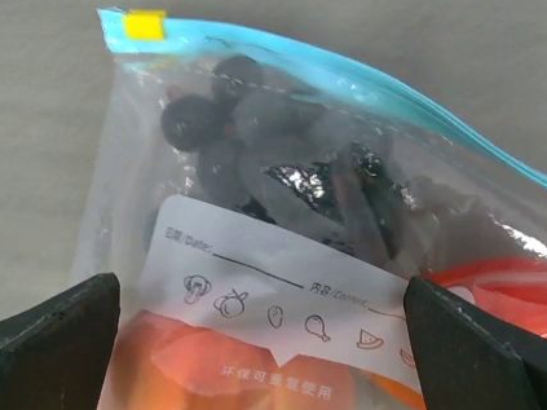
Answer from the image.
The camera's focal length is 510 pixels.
Prompt: The yellow zip slider vs. the white printed label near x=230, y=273: which is farther from the gripper fingertips?
Response: the yellow zip slider

Prompt: Is it more than 4 cm in a straight line from the gripper's fingertips to the teal zip strip?
Response: yes

